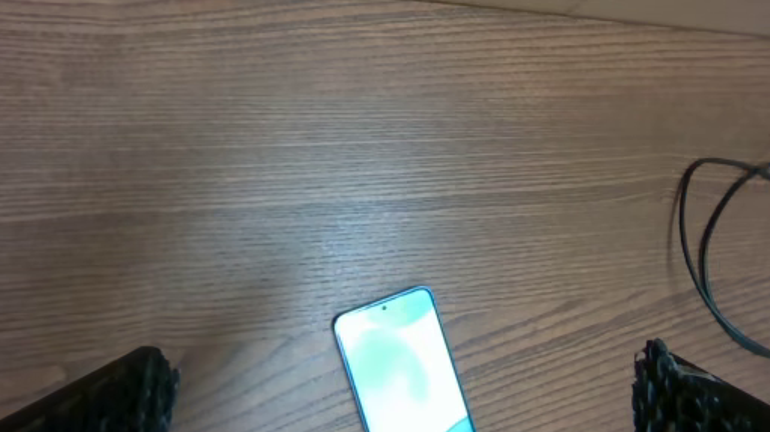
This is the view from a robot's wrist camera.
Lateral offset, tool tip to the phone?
left 8 mm
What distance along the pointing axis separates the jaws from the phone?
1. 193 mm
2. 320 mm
1
